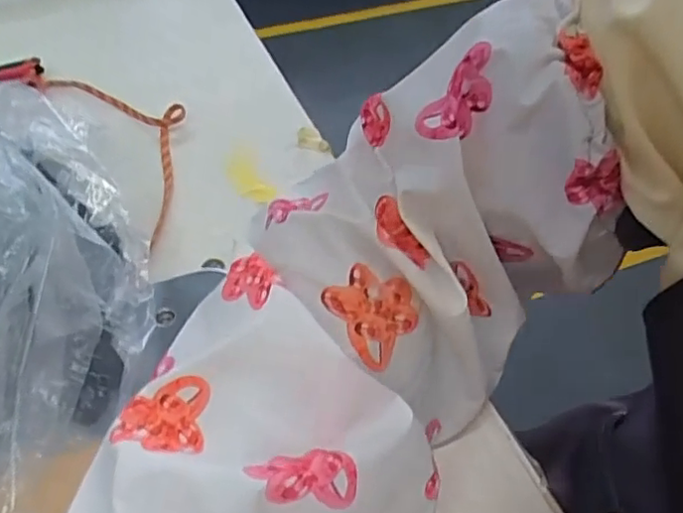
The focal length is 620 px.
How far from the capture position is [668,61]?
0.175m

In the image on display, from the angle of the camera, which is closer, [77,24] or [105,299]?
[105,299]

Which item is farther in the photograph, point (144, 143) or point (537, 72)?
point (144, 143)

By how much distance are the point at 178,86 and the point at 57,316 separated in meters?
0.275

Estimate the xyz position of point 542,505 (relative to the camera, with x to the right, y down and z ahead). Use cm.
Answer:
(7.5, 9.4, 23.3)

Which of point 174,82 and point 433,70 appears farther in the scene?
point 174,82

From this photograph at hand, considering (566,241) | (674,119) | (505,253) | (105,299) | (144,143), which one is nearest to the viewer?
(674,119)

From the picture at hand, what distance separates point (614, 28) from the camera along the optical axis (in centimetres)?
17.7

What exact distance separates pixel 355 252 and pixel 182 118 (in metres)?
0.216

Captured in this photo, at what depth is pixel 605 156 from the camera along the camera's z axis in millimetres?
195

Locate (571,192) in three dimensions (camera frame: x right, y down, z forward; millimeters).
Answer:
(74, -21, 201)

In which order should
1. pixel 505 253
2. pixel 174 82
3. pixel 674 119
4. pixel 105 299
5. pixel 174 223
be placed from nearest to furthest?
1. pixel 674 119
2. pixel 505 253
3. pixel 105 299
4. pixel 174 223
5. pixel 174 82

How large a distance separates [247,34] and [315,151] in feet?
0.479

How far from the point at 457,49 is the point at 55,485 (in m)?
0.215

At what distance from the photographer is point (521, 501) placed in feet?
0.767

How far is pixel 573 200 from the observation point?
0.663ft

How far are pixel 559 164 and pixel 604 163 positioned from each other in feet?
0.044

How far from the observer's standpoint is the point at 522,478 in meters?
0.240

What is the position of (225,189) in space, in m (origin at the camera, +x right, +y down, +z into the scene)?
(-0.066, -0.039, 0.352)

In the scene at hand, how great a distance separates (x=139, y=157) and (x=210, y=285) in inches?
4.51

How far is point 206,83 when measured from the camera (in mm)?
475

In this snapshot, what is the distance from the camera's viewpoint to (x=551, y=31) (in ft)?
0.665

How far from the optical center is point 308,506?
162 millimetres
